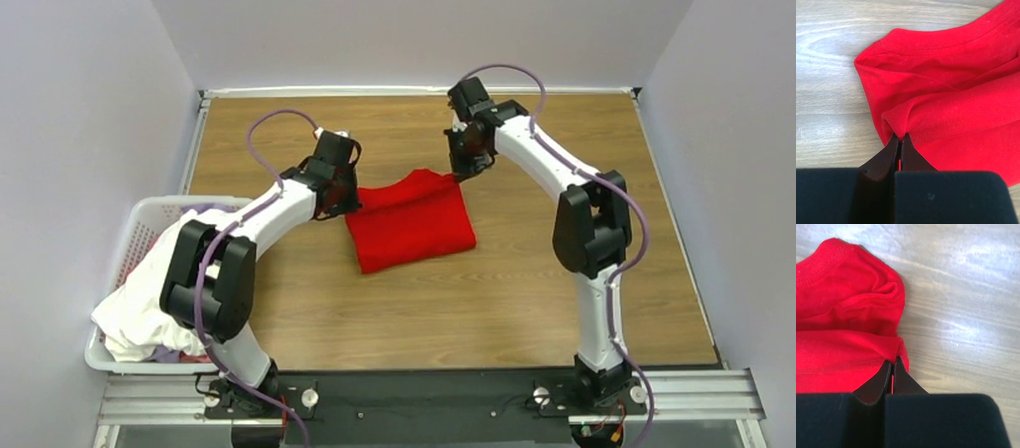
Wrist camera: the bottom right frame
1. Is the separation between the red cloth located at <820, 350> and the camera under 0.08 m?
no
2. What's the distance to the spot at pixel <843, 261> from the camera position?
0.178 m
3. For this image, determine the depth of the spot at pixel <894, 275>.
0.182 m
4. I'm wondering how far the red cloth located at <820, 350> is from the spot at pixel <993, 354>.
0.188 m
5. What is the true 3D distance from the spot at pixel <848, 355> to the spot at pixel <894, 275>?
0.089 m
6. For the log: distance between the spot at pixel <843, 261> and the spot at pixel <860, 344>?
0.085 m
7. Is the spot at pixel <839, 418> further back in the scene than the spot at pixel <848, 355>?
no
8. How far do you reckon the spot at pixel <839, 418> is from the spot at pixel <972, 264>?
0.184 m
